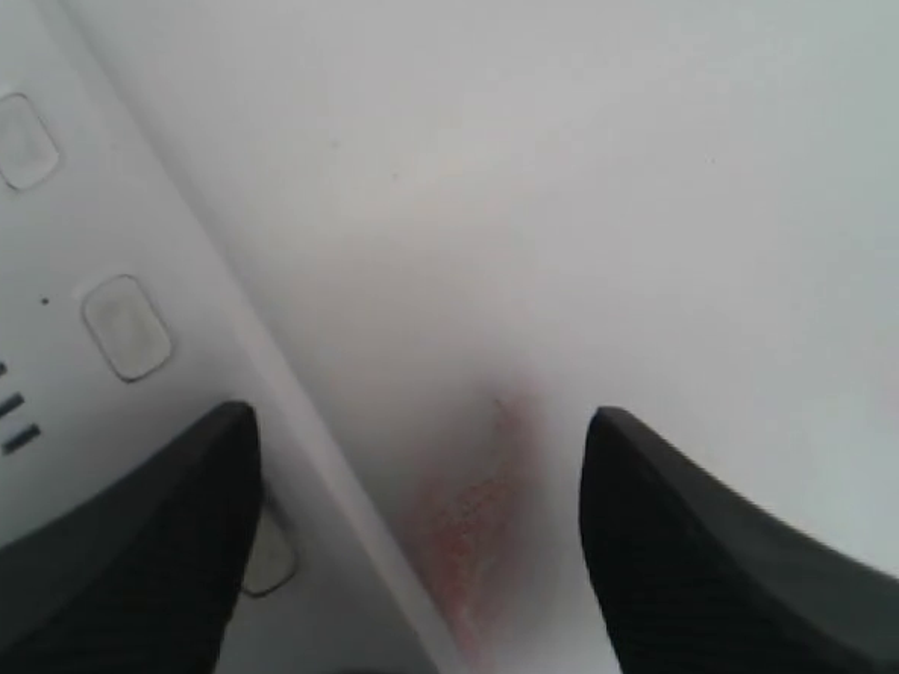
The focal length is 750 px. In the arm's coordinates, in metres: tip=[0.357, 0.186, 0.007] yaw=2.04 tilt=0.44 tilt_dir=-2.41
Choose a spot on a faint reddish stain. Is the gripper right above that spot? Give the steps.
Faint reddish stain: pixel (467, 521)
Going straight down, the gripper lands at: (430, 476)
Gap right in the image ~ 0.007 m
Gap up in the image ~ -0.008 m
Image right, in the arm's axes = (cos(yaw), sin(yaw)) = (cos(2.04), sin(2.04)) = (-0.452, 0.892)
Image up, in the arm's axes = (-sin(yaw), cos(yaw)) = (-0.892, -0.452)
Move = gap right * image right + gap up * image up = 0.007 * (-0.452, 0.892) + (-0.008) * (-0.892, -0.452) = (0.004, 0.010) m
New position = tip + move = (0.357, 0.186) + (0.004, 0.010) = (0.361, 0.196) m
Distance to move = sqrt(0.004**2 + 0.010**2) = 0.011 m
Lined up (within 0.02 m)? 0.011 < 0.02, so yes
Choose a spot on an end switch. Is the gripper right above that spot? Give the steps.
End switch: pixel (270, 555)
Going straight down, the gripper lands at: (430, 476)
Gap right in the image ~ -0.024 m
Gap up in the image ~ -0.010 m
Image right, in the arm's axes = (cos(yaw), sin(yaw)) = (cos(2.04), sin(2.04)) = (-0.452, 0.892)
Image up, in the arm's axes = (-sin(yaw), cos(yaw)) = (-0.892, -0.452)
Move = gap right * image right + gap up * image up = -0.024 * (-0.452, 0.892) + (-0.010) * (-0.892, -0.452) = (0.020, -0.017) m
New position = tip + move = (0.357, 0.186) + (0.020, -0.017) = (0.377, 0.169) m
Distance to move = sqrt(0.020**2 + (-0.017)**2) = 0.026 m
Lined up (within 0.02 m)? 0.026 >= 0.02, so no
